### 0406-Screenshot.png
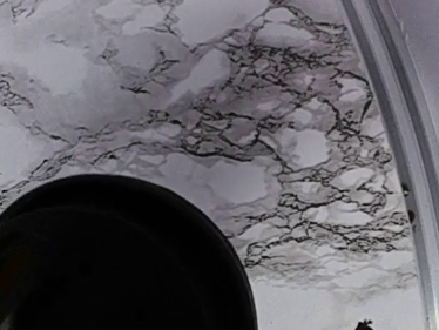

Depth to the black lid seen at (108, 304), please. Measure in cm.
9.2 centimeters
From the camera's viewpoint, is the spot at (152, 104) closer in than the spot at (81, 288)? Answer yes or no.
no
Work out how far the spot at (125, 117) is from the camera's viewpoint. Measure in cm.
22.2 centimeters
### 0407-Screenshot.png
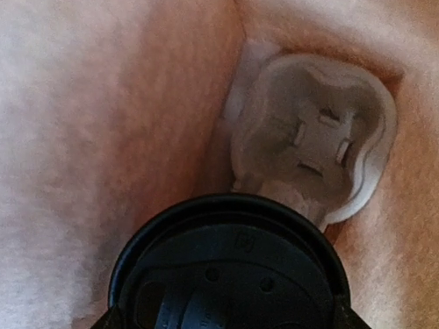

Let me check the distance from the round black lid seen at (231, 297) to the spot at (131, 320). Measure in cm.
3.3 centimeters
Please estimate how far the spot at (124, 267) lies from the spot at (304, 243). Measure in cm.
6.0 centimeters
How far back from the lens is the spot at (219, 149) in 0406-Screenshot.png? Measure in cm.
22.3 centimeters
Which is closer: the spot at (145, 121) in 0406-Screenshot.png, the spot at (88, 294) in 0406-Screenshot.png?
the spot at (88, 294) in 0406-Screenshot.png
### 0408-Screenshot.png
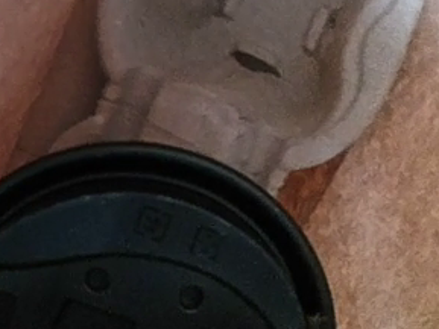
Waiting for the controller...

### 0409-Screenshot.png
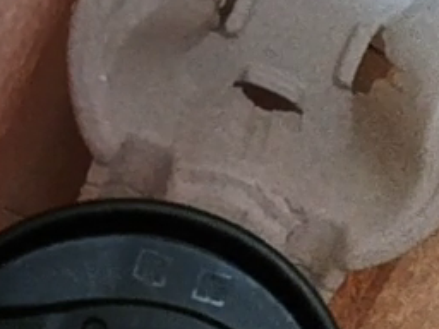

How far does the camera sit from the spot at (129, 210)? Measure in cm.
9.0 centimeters
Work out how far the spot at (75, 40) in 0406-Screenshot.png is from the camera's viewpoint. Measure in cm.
22.5 centimeters
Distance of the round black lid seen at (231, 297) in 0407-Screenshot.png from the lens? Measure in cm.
8.5 centimeters
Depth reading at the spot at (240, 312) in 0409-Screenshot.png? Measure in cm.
8.8 centimeters
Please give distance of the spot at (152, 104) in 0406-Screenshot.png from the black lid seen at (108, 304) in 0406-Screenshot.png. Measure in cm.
14.8 centimeters
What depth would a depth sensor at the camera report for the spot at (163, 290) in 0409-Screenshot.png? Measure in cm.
8.8 centimeters
